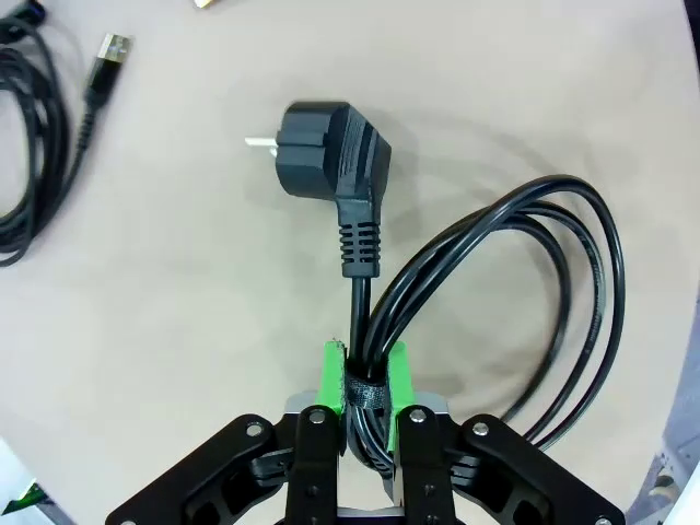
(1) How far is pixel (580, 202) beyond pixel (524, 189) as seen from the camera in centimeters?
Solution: About 3.9 cm.
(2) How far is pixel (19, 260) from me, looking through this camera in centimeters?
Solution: About 18.2 cm.
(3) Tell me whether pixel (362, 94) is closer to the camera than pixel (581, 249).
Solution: Yes.
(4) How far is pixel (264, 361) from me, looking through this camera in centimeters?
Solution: About 20.6 cm.
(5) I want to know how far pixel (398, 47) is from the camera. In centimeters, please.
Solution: About 14.6 cm.
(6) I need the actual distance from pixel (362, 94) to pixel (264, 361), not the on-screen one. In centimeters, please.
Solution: About 14.3 cm.
